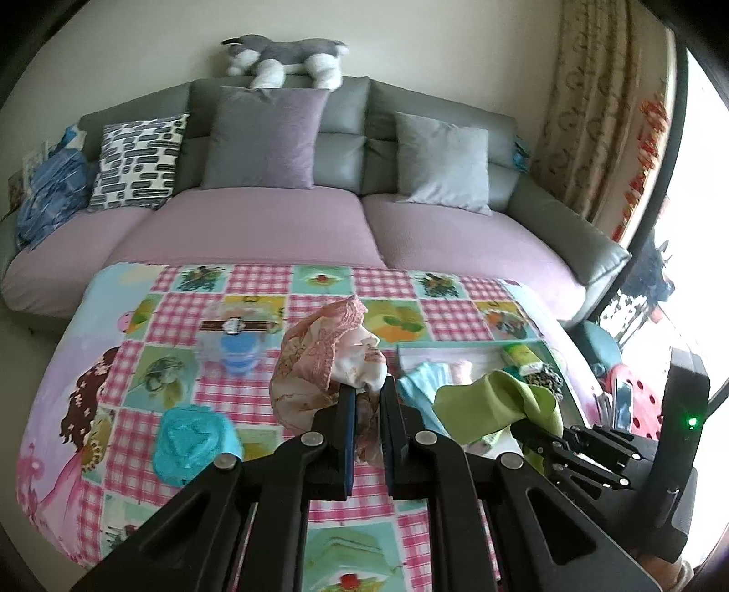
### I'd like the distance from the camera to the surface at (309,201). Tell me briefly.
The scene depth at the surface at (309,201) is 81.9 centimeters.

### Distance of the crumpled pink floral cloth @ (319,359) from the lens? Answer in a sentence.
The distance from the camera to the crumpled pink floral cloth @ (319,359) is 11.7 centimeters.

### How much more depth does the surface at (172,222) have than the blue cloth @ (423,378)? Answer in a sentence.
The surface at (172,222) is more remote from the camera than the blue cloth @ (423,378) by 33.9 centimeters.

